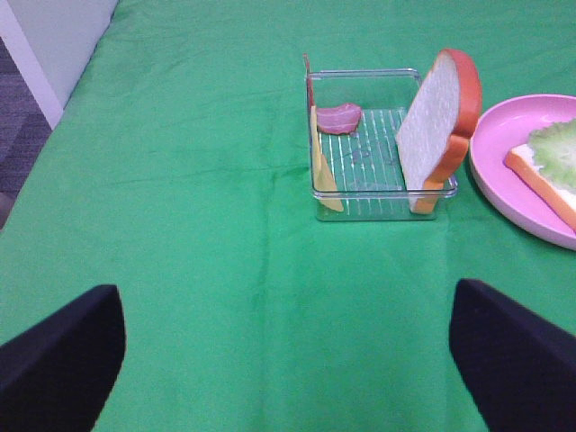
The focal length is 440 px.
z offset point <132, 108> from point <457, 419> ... 0.24 meters
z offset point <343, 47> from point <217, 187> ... 0.17 meters
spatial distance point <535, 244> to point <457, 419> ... 0.19 meters
